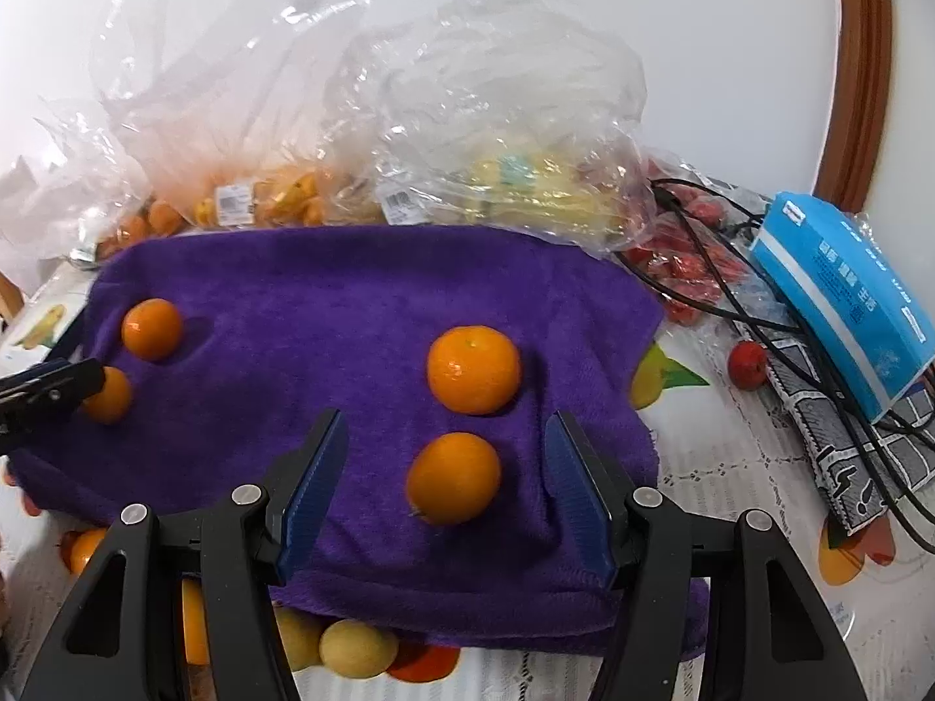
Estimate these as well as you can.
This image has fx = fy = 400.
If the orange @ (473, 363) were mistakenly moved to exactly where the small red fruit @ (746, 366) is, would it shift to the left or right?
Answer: Right
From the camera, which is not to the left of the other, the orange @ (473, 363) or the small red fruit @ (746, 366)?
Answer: The small red fruit
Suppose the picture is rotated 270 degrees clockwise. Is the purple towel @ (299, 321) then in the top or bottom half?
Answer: Bottom
